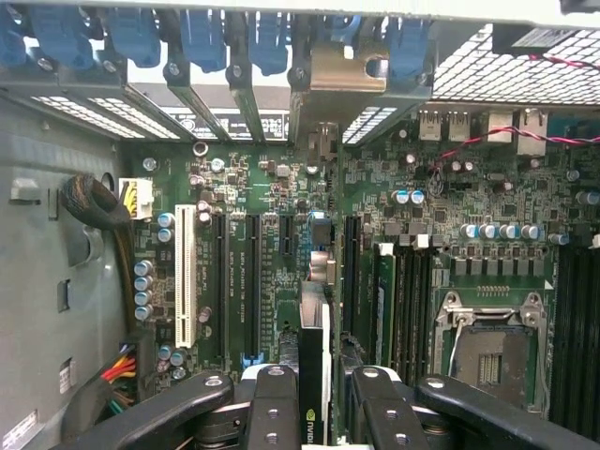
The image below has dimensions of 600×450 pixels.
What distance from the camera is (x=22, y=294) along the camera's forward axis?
14.4cm

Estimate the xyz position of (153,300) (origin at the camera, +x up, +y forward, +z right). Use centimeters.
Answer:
(-4.5, 23.1, -9.2)

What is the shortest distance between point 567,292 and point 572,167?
0.082 m

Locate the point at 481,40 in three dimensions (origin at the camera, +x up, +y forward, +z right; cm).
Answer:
(6.5, 12.6, 6.3)

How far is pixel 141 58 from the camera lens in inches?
4.38

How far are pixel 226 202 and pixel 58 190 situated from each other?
9.1cm

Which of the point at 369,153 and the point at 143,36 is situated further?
the point at 369,153

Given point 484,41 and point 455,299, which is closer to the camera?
point 484,41

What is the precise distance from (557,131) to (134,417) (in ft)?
0.884

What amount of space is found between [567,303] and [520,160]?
0.328 ft

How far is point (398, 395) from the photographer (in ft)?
0.309

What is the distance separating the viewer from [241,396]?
96 millimetres

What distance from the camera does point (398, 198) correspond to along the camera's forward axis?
22.5cm

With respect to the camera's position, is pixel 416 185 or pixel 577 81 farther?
pixel 416 185

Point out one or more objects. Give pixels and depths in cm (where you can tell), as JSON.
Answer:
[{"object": "gpu", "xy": [314, 328]}, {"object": "board", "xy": [468, 187], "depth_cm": 22.4}]

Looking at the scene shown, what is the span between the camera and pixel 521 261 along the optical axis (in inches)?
9.22

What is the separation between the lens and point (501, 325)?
0.240 m

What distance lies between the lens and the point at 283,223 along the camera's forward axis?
0.224 m
